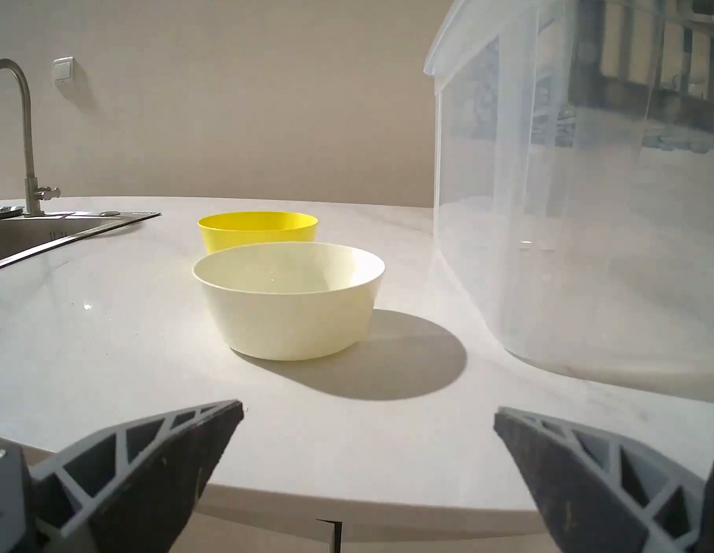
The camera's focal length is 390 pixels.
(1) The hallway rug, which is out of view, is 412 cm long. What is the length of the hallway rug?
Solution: The hallway rug is 412 cm long.
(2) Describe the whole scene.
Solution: A cream bowl stands on a light countertop with a yellow bowl behind it. A large translucent plastic container is on the right, and a sink with a metal faucet is on the left. Two dark gripper fingers reach in from the bottom corners.
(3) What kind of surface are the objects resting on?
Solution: They are resting on a pale, smooth countertop.
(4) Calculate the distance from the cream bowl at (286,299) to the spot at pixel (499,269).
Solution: 13.2 cm
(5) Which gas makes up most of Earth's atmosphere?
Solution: Nitrogen makes up most of Earth's atmosphere.
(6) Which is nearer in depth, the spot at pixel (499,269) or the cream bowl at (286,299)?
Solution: the cream bowl at (286,299)
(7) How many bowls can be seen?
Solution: There are two bowls.
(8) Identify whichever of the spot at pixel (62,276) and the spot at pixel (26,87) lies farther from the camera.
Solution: the spot at pixel (26,87)
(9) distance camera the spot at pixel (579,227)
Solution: 19.2 cm
